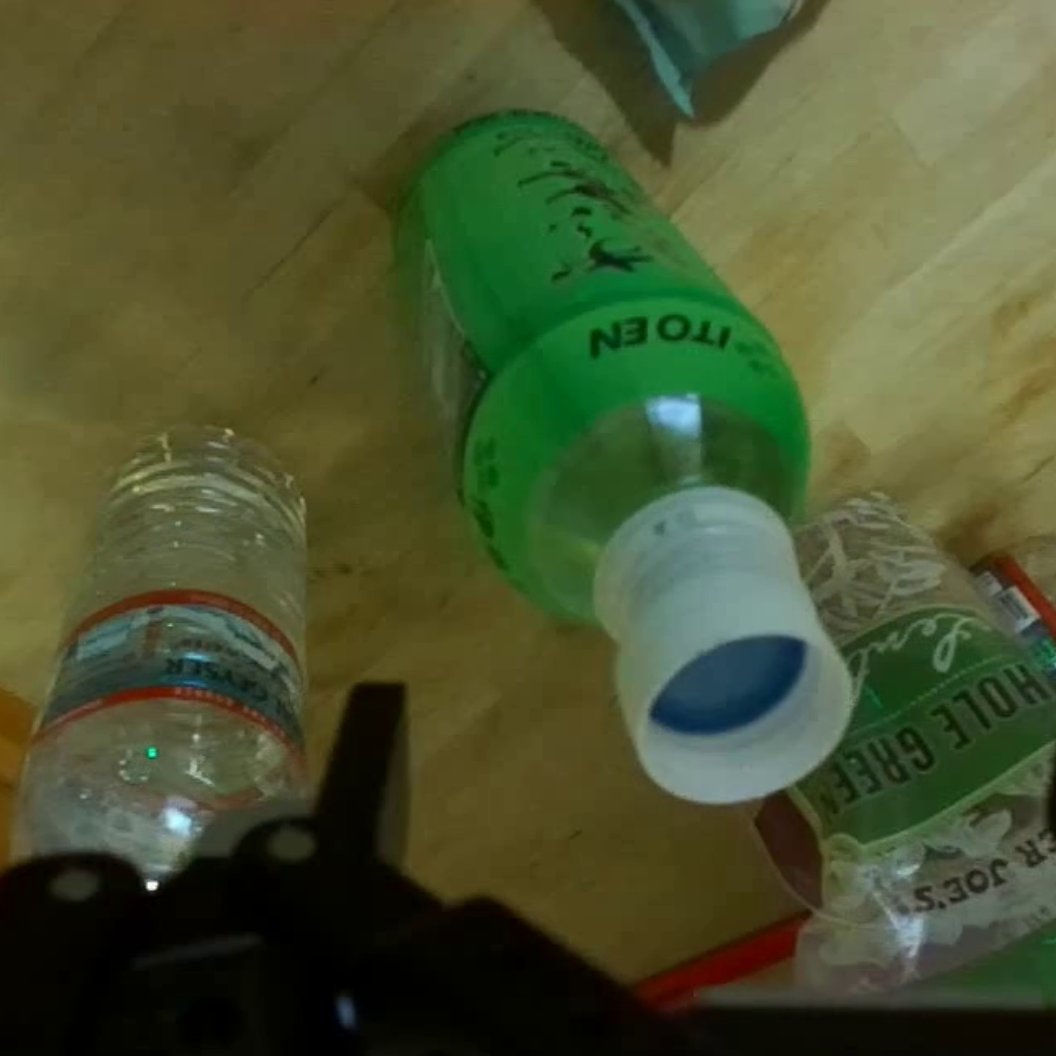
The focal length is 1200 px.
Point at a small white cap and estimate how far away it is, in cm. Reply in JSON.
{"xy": [733, 686], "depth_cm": 17.9}
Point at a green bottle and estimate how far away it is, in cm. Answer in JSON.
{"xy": [617, 399], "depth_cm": 19.4}
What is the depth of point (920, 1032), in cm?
9.3
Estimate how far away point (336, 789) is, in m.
0.13
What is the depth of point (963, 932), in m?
0.28
